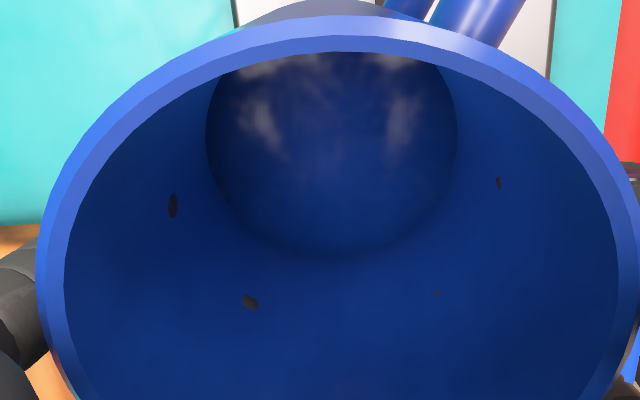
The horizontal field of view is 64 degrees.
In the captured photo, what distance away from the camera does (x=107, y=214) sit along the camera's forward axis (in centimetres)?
8.6

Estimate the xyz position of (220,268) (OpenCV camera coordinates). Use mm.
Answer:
(-27, 19, 140)

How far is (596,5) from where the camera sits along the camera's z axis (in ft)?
0.732

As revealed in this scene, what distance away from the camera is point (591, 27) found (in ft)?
0.744

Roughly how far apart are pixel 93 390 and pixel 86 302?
0.014 meters

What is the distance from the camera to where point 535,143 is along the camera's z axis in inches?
3.37

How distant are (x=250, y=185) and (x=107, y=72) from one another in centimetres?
11.9

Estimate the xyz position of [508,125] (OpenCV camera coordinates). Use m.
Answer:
(0.037, -0.014, 0.099)

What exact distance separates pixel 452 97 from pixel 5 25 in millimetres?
203

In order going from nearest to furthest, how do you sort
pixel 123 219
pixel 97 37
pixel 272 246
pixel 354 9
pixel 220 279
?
pixel 354 9 < pixel 123 219 < pixel 220 279 < pixel 272 246 < pixel 97 37

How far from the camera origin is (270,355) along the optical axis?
0.413 feet

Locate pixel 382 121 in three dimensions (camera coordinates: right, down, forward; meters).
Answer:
(0.019, -0.024, 0.155)

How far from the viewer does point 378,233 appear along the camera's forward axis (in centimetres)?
17.0

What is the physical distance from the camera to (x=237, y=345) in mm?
123

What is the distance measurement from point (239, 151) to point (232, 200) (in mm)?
17

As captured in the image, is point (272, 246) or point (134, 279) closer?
point (134, 279)

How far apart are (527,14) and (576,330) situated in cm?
17.2

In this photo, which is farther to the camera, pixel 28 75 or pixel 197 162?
pixel 28 75

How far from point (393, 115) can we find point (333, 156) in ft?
0.073

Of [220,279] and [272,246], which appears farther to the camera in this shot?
[272,246]

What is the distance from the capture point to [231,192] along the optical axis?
165 millimetres

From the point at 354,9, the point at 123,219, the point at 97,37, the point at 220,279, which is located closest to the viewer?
the point at 354,9

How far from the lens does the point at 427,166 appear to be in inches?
6.32
